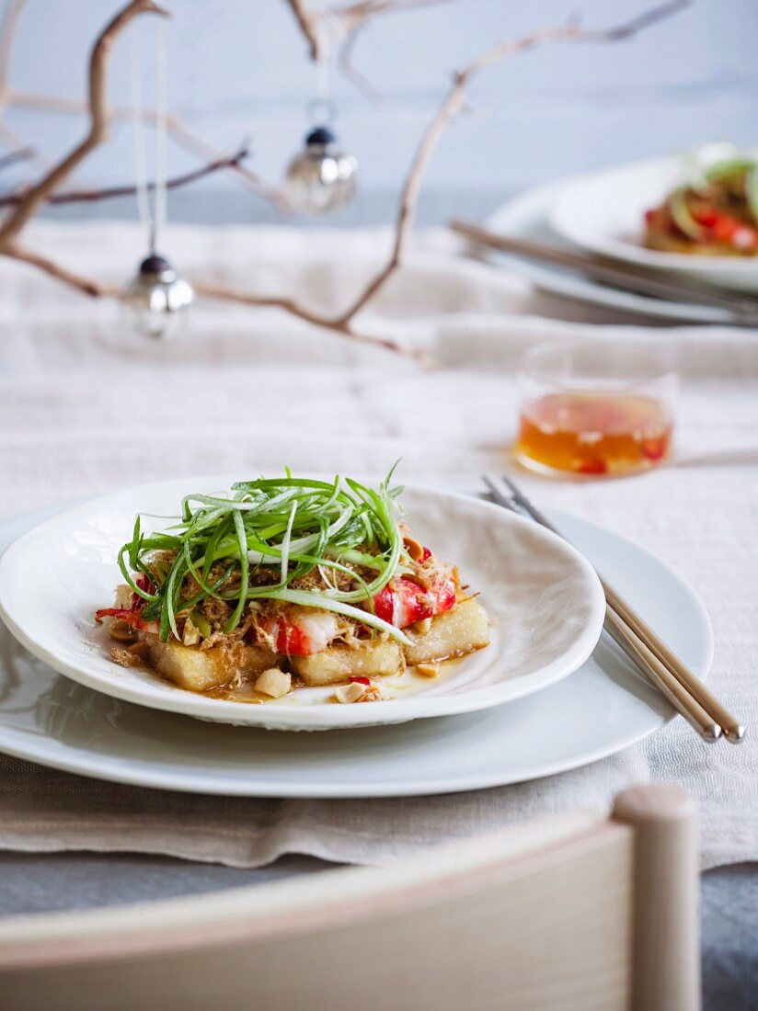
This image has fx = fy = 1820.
What's the camera's distance to the golden rice cake at pixel [204, 663]?
28.1 inches

What's the z-distance of the wooden chopstick pair at pixel [640, 640] from the camera?
28.8 inches

How far does the green onion garnish at pixel [274, 549] lie from the point of view of this shot?
28.9 inches

